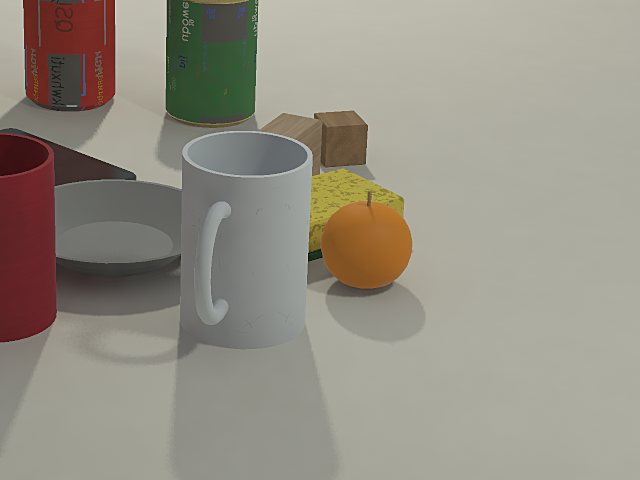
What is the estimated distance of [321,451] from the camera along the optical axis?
954 mm

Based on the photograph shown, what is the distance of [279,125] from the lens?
4.210 feet

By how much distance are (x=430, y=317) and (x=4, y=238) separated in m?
0.276

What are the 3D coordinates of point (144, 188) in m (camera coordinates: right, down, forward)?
(-0.125, -0.037, 1.235)

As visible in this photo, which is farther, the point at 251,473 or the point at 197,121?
the point at 197,121

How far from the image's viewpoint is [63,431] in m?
0.961

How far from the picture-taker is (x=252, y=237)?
1.031m

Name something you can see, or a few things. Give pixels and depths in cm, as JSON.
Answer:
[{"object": "cube", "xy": [343, 138], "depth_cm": 133.9}, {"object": "mug", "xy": [244, 238], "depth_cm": 103.0}]

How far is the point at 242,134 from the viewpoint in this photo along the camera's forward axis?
3.557 feet

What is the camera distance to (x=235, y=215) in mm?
1025

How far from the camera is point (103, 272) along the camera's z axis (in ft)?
3.734

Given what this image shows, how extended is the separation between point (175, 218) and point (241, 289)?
0.183 metres

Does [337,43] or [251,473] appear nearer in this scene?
[251,473]

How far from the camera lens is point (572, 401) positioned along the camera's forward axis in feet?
3.342

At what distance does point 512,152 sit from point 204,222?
0.452m

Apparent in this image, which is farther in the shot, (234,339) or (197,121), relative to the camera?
(197,121)

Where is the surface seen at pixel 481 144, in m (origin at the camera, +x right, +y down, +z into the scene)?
(0.131, -0.077, 1.407)

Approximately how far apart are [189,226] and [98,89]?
41.5 cm
